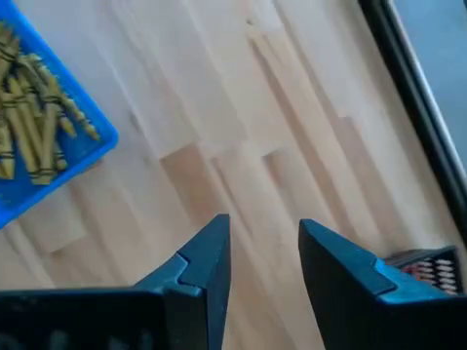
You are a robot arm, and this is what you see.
Operator: I need the 3D location of the yellow crayon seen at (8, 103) in the camera's coordinate frame (x right, y down, z forward). What is it in mm?
Robot: [-193, -59, 258]
